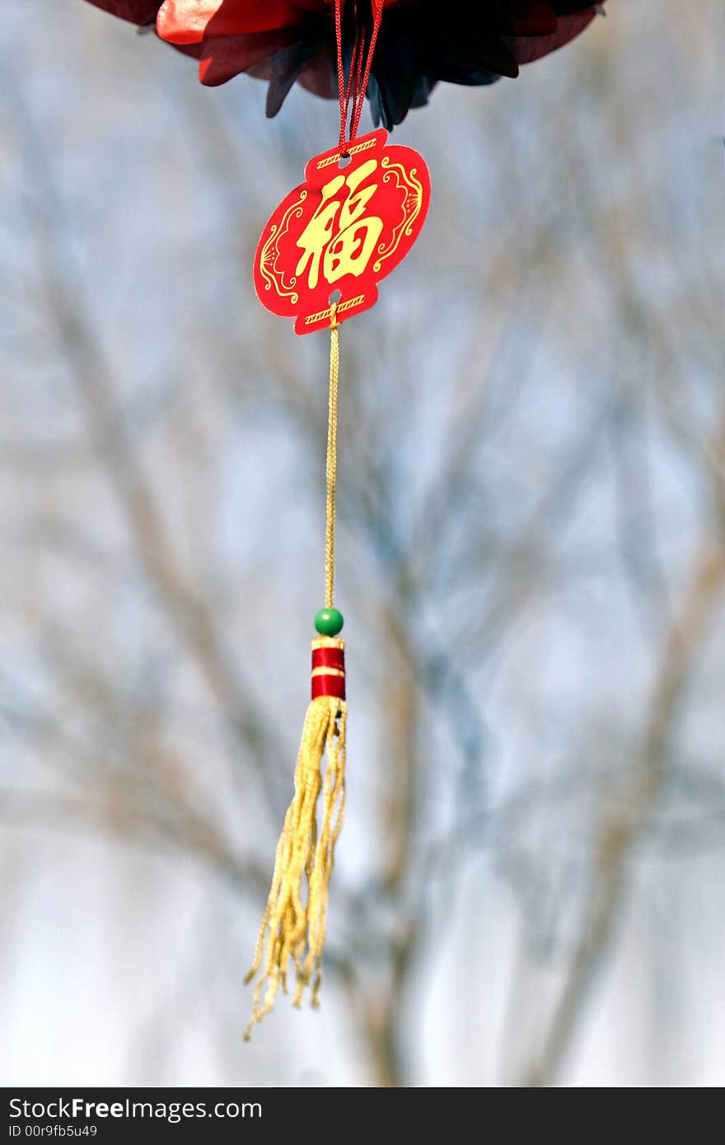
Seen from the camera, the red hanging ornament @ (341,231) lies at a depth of 24.5 inches.
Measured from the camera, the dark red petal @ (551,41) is 27.4 inches away.
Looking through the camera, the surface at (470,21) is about 26.7 inches away.
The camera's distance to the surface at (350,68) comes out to 25.8 inches.
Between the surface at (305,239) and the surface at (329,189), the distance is 0.7 inches.
